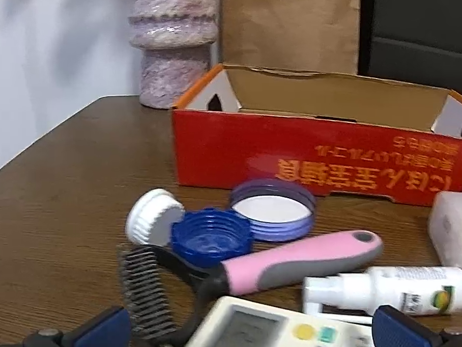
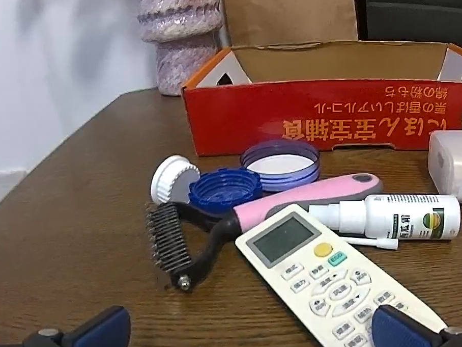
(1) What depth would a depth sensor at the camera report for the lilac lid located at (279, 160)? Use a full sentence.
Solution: The estimated depth of the lilac lid located at (279, 160) from the camera is 0.333 m.
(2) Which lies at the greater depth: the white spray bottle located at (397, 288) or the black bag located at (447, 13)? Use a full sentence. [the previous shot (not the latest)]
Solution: Of the white spray bottle located at (397, 288) and the black bag located at (447, 13), the camera is farther from the black bag.
